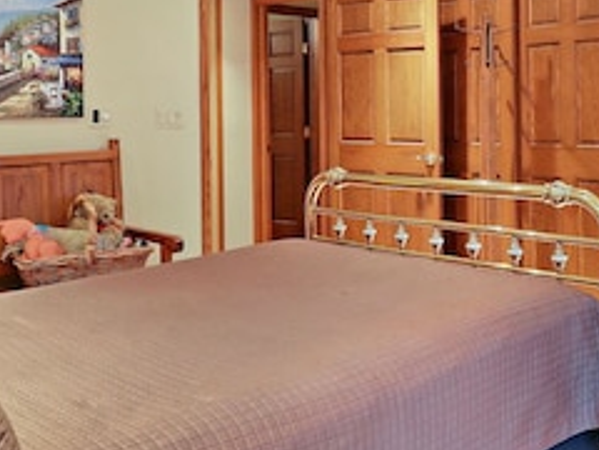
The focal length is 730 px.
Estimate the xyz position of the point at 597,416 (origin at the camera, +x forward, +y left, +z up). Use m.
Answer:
(2.20, -0.91, -0.58)

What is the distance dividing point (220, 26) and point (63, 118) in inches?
90.6

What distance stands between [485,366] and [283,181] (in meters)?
4.96

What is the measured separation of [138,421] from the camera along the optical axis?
1.52 metres

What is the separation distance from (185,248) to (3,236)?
42.8 inches

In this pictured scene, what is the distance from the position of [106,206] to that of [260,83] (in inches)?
93.1

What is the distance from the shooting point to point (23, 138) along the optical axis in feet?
13.3

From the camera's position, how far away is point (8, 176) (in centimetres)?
399

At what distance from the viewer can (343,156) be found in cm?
528

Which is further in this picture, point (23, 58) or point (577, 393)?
point (23, 58)

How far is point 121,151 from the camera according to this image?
4.36m

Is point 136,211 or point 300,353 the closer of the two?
point 300,353

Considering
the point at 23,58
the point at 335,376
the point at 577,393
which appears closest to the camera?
the point at 335,376

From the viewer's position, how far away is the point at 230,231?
6.38 meters

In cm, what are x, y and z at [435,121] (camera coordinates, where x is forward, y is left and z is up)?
(450, -85, 65)

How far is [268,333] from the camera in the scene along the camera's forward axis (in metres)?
2.00

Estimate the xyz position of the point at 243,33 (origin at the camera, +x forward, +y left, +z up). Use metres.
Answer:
(6.30, 0.46, 1.63)

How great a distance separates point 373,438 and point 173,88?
3.27m

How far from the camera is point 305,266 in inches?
108

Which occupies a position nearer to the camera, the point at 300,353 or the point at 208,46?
the point at 300,353

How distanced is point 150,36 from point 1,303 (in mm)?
2283

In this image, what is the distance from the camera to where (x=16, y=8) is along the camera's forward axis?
12.9 feet

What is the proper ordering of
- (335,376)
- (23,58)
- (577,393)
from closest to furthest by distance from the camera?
(335,376) < (577,393) < (23,58)
